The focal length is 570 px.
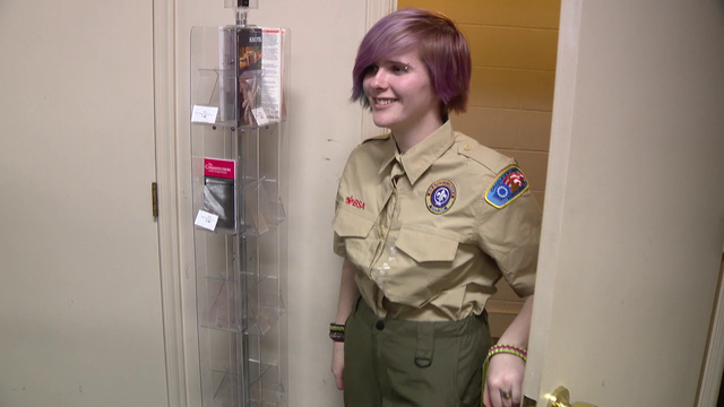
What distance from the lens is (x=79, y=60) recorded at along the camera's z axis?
5.47 feet

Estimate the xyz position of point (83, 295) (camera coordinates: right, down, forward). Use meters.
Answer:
(-0.89, 0.29, 1.83)

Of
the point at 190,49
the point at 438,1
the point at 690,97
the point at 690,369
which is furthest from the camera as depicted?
the point at 438,1

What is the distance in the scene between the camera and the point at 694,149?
102 cm

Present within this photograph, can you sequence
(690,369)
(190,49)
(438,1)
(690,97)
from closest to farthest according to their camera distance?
(690,97)
(690,369)
(190,49)
(438,1)

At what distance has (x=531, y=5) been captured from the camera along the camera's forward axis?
2.51m

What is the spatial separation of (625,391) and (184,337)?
1.32 m

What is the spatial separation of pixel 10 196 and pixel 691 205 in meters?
1.86

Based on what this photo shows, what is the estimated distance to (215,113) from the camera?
140 centimetres

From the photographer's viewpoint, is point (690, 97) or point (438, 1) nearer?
point (690, 97)

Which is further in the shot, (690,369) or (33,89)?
(33,89)

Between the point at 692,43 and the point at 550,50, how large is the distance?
166cm

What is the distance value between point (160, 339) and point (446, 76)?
49.5 inches

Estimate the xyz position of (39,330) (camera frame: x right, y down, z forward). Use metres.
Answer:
(-1.05, 0.41, 1.86)

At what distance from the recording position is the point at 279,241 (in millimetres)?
1685

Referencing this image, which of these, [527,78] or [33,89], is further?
[527,78]

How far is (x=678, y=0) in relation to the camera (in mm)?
910

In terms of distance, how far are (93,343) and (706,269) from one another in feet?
5.75

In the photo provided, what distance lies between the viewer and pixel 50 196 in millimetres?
1772

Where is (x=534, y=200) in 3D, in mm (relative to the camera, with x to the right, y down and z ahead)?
(361, -6, 1199)

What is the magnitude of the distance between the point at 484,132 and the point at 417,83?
1.52 metres

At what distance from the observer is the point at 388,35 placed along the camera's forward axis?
1.19 meters

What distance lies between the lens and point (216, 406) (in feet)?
5.45
